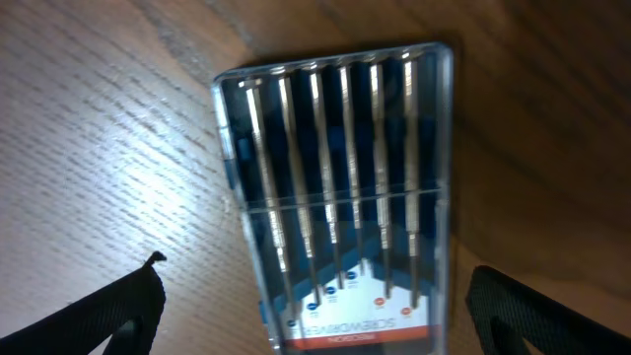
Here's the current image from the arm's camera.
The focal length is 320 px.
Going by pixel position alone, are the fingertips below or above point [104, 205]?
below
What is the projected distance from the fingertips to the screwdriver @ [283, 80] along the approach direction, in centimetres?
3.6cm
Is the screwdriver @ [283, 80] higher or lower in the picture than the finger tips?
higher
